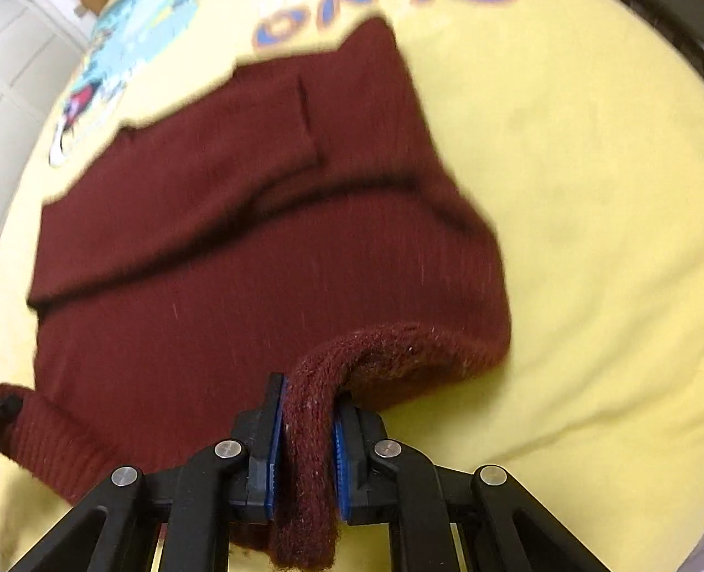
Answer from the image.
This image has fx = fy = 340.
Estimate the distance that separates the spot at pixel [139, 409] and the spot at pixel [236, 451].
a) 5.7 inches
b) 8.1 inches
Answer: b
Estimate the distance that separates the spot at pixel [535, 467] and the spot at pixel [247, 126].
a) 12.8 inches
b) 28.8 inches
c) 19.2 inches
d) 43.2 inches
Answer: a
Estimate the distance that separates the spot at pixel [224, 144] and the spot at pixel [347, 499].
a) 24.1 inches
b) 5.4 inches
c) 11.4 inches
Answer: c
